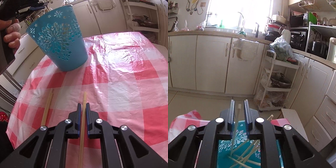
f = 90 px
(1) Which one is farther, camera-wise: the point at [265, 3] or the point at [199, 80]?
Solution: The point at [265, 3].
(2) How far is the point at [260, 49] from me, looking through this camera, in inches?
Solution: 38 inches.
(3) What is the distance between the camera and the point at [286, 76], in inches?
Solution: 44 inches.
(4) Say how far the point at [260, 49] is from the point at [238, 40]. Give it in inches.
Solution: 11 inches.
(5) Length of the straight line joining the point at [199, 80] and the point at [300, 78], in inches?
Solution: 45 inches.
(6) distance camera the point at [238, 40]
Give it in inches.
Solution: 32 inches.
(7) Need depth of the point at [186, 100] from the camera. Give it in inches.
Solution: 34 inches.
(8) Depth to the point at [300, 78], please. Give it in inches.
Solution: 36 inches.
